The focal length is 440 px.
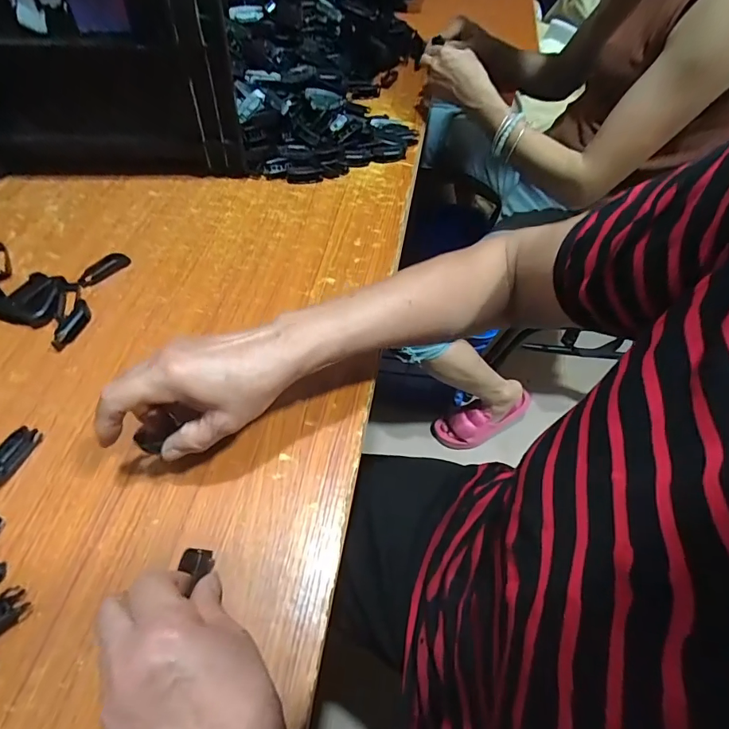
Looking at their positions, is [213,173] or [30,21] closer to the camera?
[30,21]

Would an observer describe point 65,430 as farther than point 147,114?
No

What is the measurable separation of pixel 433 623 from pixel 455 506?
0.109m

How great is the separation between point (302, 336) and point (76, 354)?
0.810 feet

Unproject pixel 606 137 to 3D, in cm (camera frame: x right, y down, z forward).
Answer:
(31.2, -29.3, 57.1)

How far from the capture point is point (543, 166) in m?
0.619

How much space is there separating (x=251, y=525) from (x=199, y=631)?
0.110 m

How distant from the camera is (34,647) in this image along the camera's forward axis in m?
0.293

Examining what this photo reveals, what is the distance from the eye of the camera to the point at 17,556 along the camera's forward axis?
0.321 meters

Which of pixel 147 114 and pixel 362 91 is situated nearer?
pixel 147 114

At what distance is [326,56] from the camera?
688mm

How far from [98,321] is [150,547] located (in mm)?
237

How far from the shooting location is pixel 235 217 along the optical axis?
1.803 ft

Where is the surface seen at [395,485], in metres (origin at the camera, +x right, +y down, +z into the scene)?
(0.035, 0.134, 0.492)

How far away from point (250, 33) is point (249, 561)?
0.666m

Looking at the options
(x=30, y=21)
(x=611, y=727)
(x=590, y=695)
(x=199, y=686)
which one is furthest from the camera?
(x=30, y=21)

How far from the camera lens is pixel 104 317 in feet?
1.469

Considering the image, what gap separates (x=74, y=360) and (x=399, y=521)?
365mm

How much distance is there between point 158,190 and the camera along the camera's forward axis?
565 millimetres

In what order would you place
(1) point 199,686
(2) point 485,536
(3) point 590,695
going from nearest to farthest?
(1) point 199,686, (3) point 590,695, (2) point 485,536

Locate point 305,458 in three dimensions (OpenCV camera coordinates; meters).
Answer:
(-0.051, 0.081, 0.381)

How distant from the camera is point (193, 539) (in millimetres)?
337

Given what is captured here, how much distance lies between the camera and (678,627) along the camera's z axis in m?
0.185
